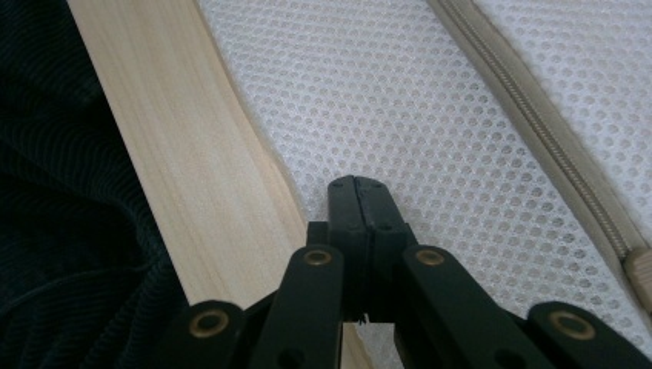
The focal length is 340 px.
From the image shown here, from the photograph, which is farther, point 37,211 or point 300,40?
point 37,211

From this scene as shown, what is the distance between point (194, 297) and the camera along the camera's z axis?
0.119 metres

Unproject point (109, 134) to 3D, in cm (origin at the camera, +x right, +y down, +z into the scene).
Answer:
(-9.5, -2.2, 14.7)

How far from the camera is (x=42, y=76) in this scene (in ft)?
0.537

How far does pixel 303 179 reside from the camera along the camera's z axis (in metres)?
0.118

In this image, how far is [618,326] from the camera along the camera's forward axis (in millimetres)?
95

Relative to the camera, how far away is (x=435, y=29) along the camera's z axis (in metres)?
0.117

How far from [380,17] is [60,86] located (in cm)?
15.7

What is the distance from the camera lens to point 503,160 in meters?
0.107

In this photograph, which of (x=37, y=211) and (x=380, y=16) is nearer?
(x=380, y=16)

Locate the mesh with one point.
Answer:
(385,99)

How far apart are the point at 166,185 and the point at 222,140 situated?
0.027m

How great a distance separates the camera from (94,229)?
0.157 meters

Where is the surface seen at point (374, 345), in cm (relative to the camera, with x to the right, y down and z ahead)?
(1.4, 4.7, 9.7)

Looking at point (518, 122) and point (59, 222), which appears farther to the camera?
point (59, 222)

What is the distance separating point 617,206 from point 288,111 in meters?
0.108

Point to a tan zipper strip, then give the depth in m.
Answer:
[531,122], 0.107 m

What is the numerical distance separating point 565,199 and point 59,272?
204 millimetres

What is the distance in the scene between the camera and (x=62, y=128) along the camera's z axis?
6.05 inches
